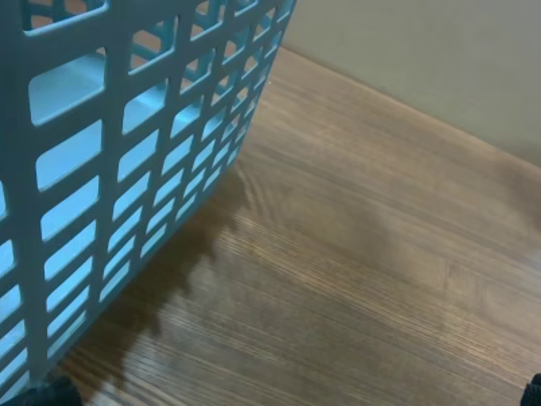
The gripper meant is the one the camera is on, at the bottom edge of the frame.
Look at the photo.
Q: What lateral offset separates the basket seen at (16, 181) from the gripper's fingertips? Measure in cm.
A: Close to 7.2 centimetres to the left.
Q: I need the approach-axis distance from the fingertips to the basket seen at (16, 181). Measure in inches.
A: 1.3 inches forward.
